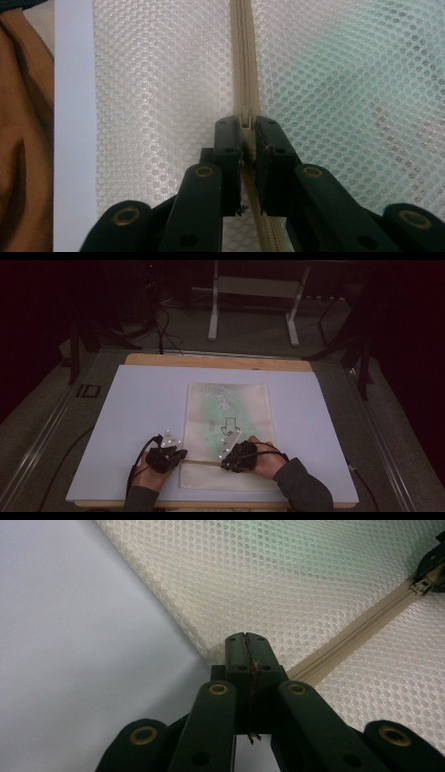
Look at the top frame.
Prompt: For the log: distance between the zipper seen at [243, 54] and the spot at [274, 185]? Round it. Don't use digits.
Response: Six centimetres

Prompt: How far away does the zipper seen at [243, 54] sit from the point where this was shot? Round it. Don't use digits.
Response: Eleven centimetres

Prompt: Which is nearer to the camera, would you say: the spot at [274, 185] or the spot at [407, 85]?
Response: The spot at [274, 185]

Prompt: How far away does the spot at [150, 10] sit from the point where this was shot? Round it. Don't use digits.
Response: Thirteen centimetres

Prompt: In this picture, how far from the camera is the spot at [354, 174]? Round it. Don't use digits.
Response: Eleven centimetres

